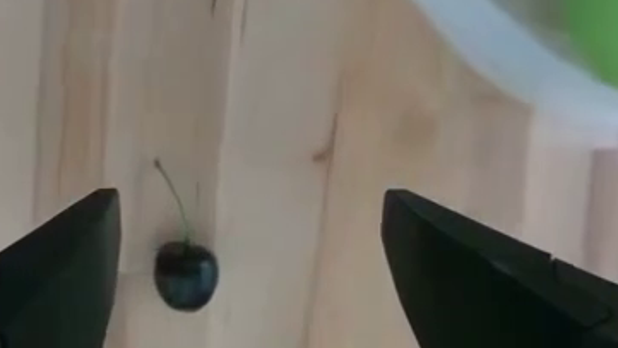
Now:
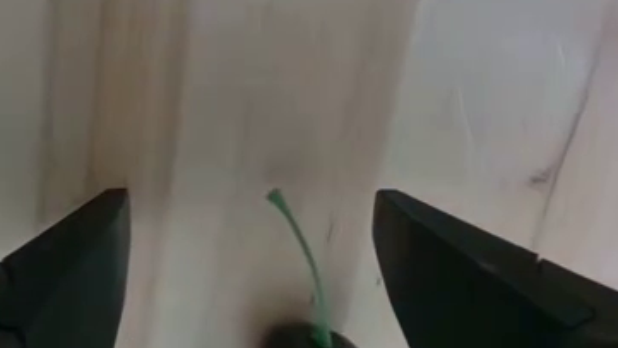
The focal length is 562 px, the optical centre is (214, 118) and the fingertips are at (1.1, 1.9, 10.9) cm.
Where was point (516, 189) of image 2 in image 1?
[306, 164]
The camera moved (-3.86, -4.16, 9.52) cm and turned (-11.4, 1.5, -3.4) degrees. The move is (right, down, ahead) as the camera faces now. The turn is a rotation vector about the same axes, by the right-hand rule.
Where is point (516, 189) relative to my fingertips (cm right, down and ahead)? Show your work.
Same point in image 1: (306, 164)
Lens distortion: small
Without the rotation = (306, 164) rotated by (11.4, -1.5, 3.4) degrees = (292, 57)
Disparity in x = 292 − 516 = -224 px
Pixels from centre = 292 − 214 = 78 px
Depth = (focal length × move right − pixels from centre × move ahead) / disparity = (562 × (-3.86) − 78 × 9.52) / (-224) = (-2169.32 − 742.56) / (-224) = -2911.88 / (-224) = 13.0 cm
Right of the camera = (x − centre x) × depth / focal length = (516 − 214) × 13.0 / 562 = 7.0 cm
Down from the camera = (y − centre y) × depth / focal length = (189 − 118) × 13.0 / 562 = 1.6 cm
From the fingertips = (right, down, depth) − fingertips = (7.0, 1.6, 13.0) − (1.1, 1.9, 10.9) = (5.9, -0.3, 2.1) cm
Between the fingers? no
